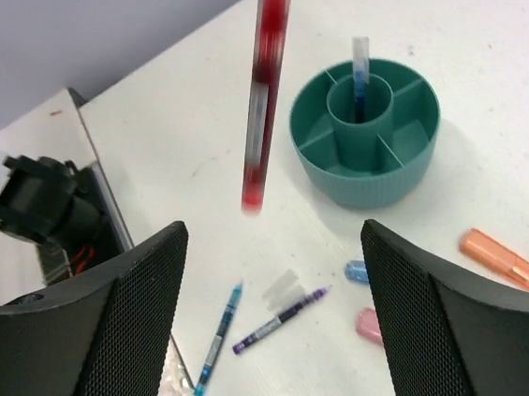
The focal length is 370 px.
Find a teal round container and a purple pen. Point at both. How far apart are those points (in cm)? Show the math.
Teal round container: at (367, 164), depth ~ 39.8 cm
Purple pen: at (287, 314), depth ~ 38.5 cm
Difference across the image ~ 18.0 cm
Depth difference = 39.8 - 38.5 = 1.3 cm
Total distance = sqrt(difference across the image**2 + depth difference**2) = sqrt(18.0**2 + 1.3**2) = 18.0 cm
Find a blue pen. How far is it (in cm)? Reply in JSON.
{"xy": [219, 339], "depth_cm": 39.1}
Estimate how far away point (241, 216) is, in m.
0.458
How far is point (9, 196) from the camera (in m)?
0.373
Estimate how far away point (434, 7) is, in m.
0.536
